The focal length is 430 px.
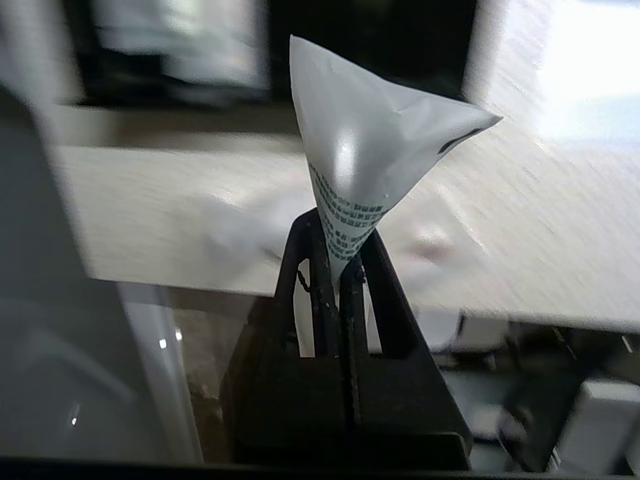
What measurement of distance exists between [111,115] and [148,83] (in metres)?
0.041

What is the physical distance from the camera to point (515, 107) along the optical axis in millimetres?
251

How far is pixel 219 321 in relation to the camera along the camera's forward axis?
2.315 ft

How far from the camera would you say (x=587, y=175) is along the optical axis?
267 millimetres

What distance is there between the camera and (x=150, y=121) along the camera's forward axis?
10.90 inches

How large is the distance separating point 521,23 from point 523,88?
0.108ft

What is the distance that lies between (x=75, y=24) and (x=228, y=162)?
115mm

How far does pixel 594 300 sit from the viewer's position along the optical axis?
0.312m

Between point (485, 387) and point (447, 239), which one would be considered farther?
point (485, 387)

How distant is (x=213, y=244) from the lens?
32.3 cm

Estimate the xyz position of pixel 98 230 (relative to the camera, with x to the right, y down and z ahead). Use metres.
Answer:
(-0.173, -0.008, 0.329)

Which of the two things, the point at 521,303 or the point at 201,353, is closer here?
the point at 521,303

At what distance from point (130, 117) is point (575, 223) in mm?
291

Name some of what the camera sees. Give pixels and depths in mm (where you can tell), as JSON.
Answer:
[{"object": "white sachet", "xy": [363, 153]}, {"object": "pale top panel", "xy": [169, 220], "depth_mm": 316}]

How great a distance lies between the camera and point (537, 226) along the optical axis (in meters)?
0.287

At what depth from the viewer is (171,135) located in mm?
280

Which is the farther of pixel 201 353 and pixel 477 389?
pixel 201 353

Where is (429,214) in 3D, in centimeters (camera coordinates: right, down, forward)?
(7.1, -1.7, 28.9)
